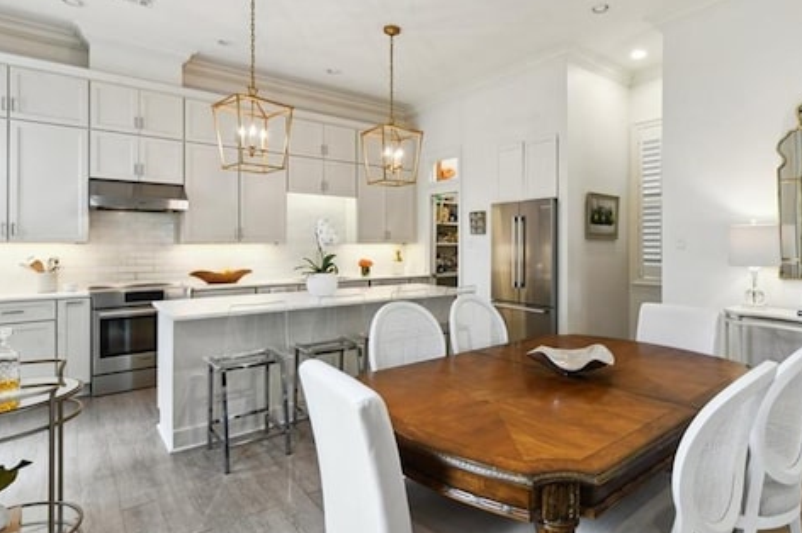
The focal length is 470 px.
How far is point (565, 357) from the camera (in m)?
2.010
